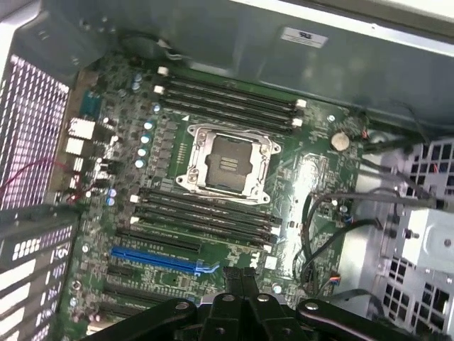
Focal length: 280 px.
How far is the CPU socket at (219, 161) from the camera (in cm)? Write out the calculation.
Physical size ≈ 8.4 cm
Endpoints: (191, 155), (266, 172)
Size in the image = √((266 - 191)² + (172 - 155)²) = 77 px
Distance from the camera = focal length × physical size / size in the image = 280 × 8.4 / 77 = 30.5 cm
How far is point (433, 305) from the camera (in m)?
0.251
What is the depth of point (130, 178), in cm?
30.2
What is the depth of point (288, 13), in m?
0.160
